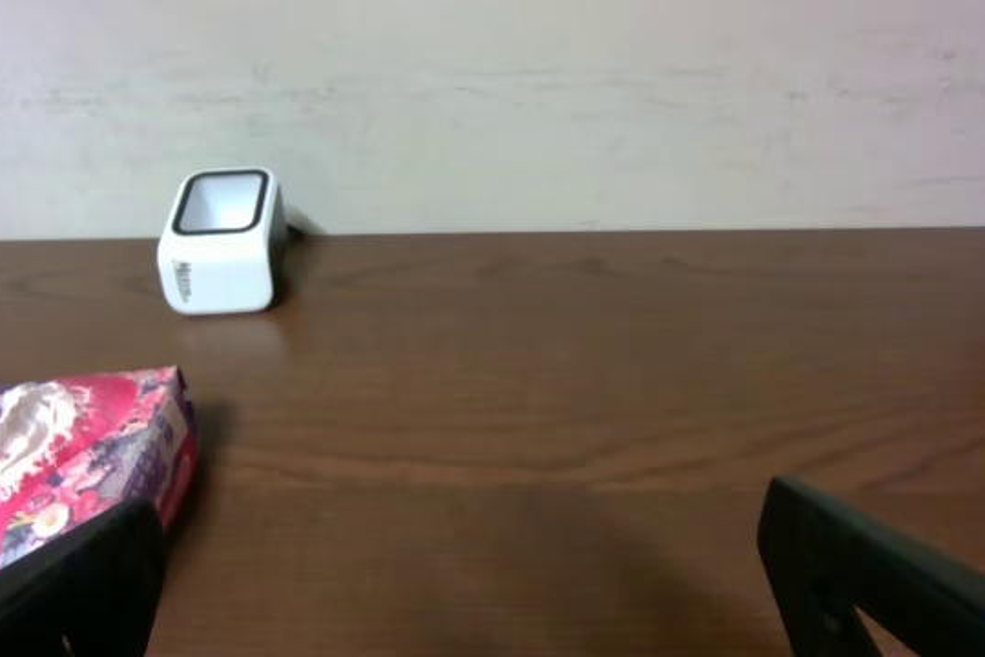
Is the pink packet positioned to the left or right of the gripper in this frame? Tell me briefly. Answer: left
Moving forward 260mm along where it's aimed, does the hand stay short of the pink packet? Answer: No.
